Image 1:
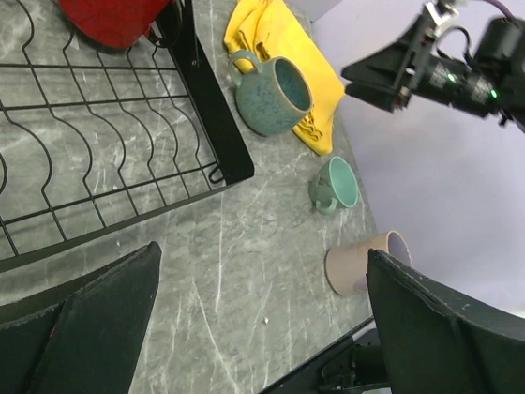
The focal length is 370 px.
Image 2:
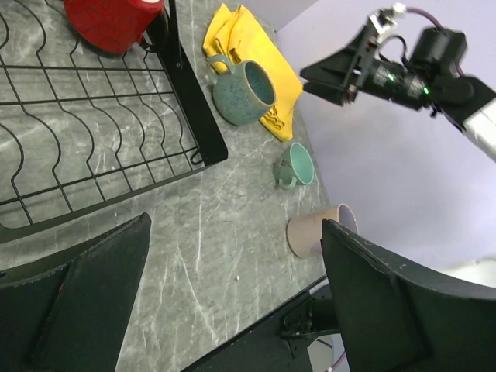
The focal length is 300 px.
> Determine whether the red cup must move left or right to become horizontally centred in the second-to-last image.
right
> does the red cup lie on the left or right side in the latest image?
left
